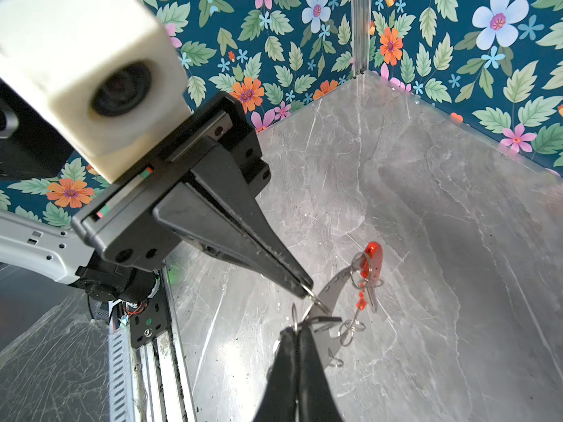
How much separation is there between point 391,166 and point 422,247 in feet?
0.599

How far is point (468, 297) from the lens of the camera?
34.5 cm

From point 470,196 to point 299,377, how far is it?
50.2 cm

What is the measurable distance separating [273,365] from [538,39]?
59.1cm

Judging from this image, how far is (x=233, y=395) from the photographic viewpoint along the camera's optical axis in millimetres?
370

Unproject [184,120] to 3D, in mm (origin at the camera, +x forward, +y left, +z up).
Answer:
(130, 52, 46)

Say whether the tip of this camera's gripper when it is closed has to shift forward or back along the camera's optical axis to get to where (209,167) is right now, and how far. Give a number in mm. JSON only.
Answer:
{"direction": "forward", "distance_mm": 22}

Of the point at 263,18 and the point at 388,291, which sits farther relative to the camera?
the point at 263,18

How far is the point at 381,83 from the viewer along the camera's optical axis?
2.152 feet

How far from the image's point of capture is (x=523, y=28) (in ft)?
1.179

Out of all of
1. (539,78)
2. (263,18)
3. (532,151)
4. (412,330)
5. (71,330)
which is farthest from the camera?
(263,18)

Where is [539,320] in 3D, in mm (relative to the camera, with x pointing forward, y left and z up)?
(308, -358, -142)

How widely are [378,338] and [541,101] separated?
0.480 metres

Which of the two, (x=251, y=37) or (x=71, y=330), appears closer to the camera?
(x=71, y=330)

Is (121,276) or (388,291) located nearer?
(388,291)

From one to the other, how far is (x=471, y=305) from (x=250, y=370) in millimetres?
348

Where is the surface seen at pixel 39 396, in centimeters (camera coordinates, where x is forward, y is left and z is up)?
(45.1, 41.9, -30.2)

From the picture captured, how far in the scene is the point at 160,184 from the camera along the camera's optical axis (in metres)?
0.115

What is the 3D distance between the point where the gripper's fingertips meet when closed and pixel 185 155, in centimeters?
9.4

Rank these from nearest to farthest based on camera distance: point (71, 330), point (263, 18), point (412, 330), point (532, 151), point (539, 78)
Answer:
point (412, 330), point (539, 78), point (532, 151), point (71, 330), point (263, 18)

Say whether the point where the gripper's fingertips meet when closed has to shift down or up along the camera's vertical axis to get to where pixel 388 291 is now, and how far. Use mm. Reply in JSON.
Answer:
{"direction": "down", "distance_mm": 76}

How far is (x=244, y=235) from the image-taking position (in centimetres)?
11.5

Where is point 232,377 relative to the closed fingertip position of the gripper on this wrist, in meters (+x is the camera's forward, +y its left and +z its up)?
(0.287, 0.079, -0.196)

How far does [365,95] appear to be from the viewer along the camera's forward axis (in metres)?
0.645

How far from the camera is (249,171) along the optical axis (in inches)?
6.71

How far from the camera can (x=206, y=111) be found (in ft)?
0.435

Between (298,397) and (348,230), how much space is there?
0.412 meters
